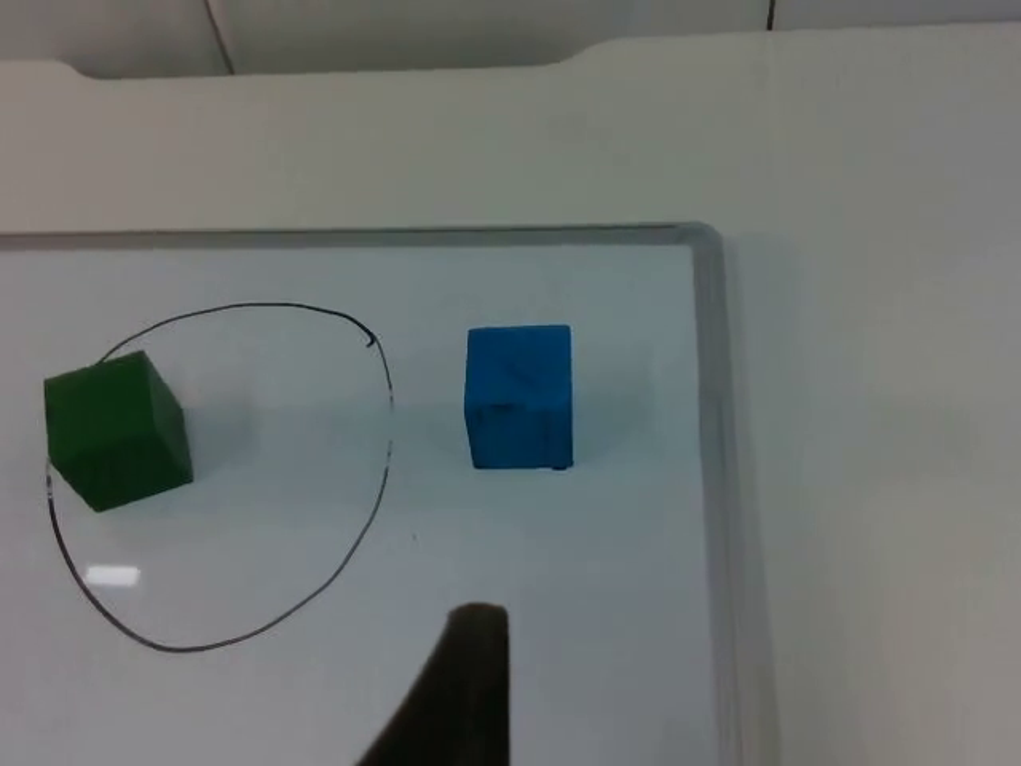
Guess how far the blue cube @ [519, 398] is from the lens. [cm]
43.6 cm
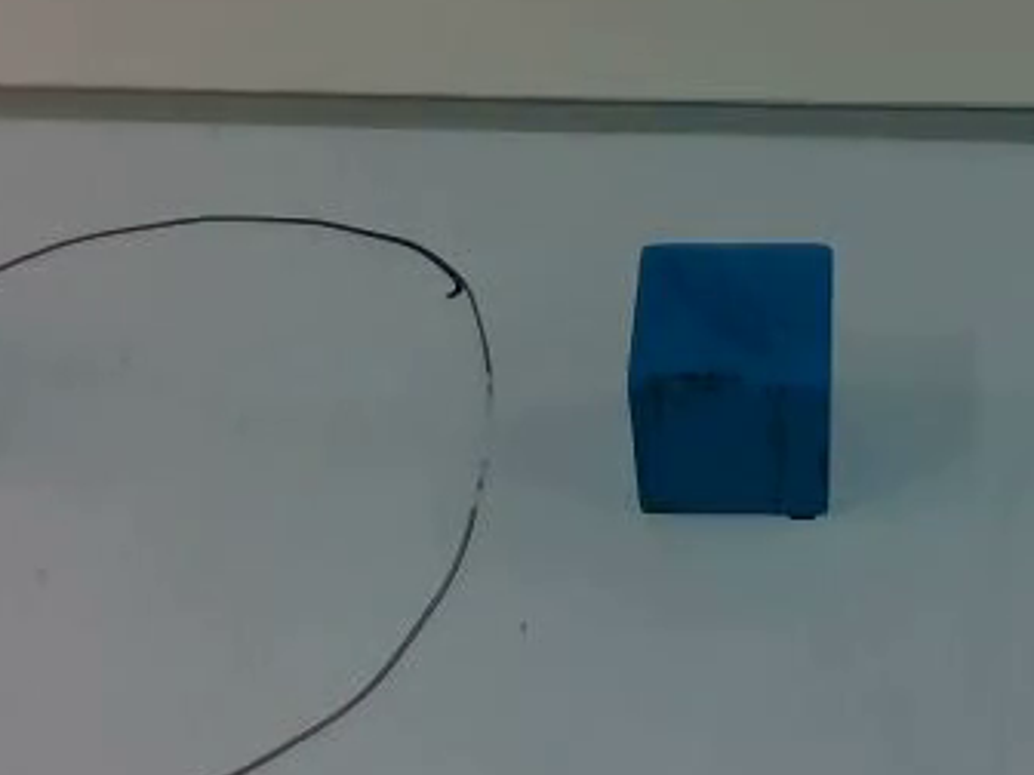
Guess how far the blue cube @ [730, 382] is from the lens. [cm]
44.7 cm
